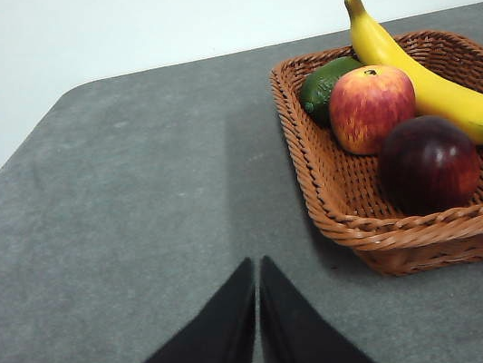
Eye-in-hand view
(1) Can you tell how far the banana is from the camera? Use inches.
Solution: I'd estimate 12.1 inches.
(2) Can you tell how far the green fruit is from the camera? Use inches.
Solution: I'd estimate 15.1 inches.
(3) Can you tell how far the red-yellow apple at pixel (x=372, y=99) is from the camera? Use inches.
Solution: I'd estimate 12.4 inches.
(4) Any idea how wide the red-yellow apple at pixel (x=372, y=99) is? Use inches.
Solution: My estimate is 2.6 inches.
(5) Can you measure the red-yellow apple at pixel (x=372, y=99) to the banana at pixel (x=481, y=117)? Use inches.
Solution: Looks like 3.2 inches.
